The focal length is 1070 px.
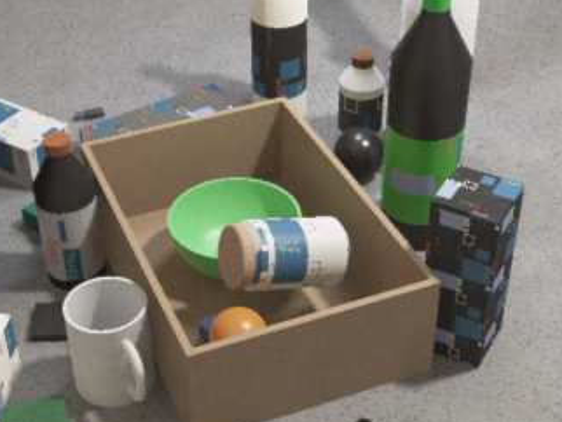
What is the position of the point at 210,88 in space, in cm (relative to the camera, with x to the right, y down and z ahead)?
(-10.0, -17.4, 151.6)

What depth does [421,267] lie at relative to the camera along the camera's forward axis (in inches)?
41.80

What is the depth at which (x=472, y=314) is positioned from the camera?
108.0cm

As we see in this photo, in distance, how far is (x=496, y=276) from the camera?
106.0 centimetres

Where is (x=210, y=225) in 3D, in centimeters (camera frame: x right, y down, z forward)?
(-8.5, 1.8, 128.0)

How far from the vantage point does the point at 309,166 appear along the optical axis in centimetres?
128.0

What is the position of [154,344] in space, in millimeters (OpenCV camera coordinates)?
(-131, 138, 1105)

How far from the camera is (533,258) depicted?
1260 mm

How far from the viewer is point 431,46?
3.694 ft

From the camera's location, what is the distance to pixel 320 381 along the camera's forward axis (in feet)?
3.466

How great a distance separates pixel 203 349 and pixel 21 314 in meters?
0.306

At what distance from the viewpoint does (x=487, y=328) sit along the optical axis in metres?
1.100

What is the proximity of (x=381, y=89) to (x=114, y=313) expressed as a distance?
50.6cm

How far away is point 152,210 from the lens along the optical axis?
133.0 cm
